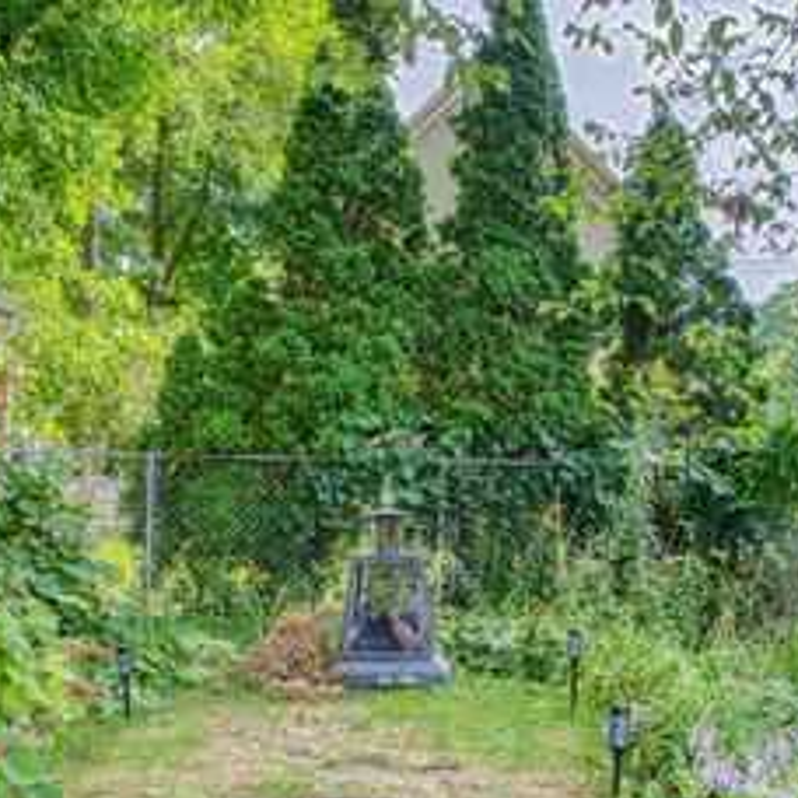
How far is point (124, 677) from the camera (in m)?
5.211
